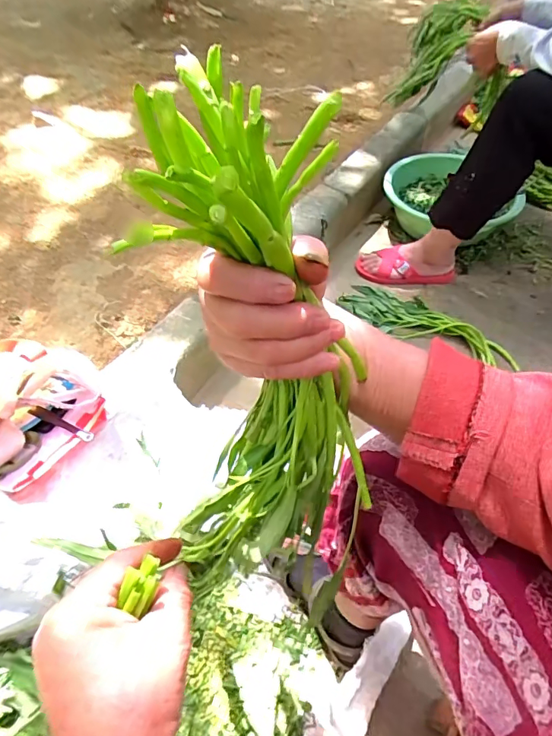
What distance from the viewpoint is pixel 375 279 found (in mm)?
1195

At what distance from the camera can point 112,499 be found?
2.420ft

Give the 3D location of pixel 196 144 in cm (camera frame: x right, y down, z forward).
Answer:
(-3.3, -9.3, 19.5)

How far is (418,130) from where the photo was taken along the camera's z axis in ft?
5.187

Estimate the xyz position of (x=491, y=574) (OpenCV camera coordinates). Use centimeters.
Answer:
(14.5, 13.9, 31.6)

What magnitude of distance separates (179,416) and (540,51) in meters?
0.905

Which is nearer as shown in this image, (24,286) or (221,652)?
(221,652)

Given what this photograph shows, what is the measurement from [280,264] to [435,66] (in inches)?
44.65

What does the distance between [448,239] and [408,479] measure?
95.1cm

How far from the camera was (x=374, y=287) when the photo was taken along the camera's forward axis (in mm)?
1176

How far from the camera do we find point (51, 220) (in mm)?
1239

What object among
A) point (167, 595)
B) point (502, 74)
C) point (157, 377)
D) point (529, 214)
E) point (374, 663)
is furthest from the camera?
point (529, 214)

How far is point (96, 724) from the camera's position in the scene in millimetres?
194

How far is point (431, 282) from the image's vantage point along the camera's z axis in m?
1.189

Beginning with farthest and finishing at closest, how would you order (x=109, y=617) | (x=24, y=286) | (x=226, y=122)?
(x=24, y=286) → (x=109, y=617) → (x=226, y=122)

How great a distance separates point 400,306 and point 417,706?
29.96 inches

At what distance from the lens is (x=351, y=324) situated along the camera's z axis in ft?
1.044

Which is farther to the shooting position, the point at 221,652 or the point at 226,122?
the point at 221,652

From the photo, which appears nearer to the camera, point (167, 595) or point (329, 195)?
point (167, 595)

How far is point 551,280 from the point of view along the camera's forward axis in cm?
120.2

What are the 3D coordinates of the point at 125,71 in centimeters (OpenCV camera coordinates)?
(-63.9, -125.7, 198.6)

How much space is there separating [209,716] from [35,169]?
1.503 metres

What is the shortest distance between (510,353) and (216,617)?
798mm
